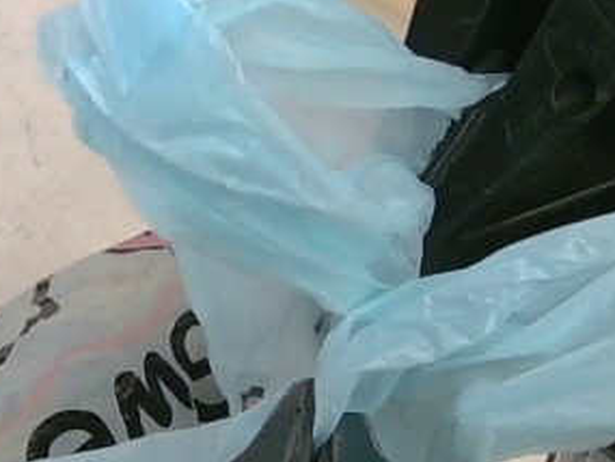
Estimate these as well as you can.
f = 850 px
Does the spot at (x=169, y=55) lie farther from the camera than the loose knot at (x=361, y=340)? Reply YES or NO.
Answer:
YES
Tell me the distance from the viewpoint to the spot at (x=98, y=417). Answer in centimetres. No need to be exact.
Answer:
~22 cm
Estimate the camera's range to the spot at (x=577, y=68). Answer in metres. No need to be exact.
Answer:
~0.15 m
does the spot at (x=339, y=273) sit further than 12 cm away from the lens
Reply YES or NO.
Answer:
YES
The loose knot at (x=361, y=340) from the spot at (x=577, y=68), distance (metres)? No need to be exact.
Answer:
~0.07 m
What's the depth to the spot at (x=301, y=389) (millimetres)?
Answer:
~136 mm
